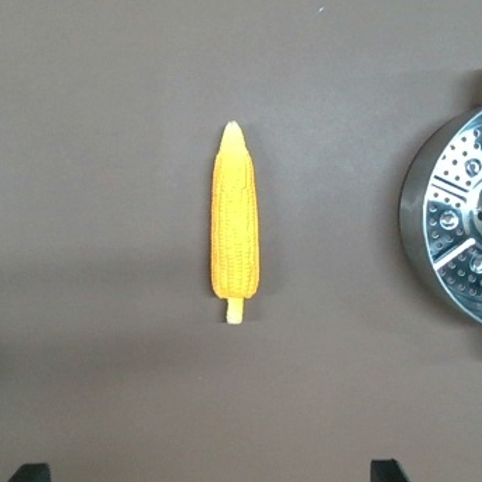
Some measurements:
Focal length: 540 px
the corn real width = 4 cm.
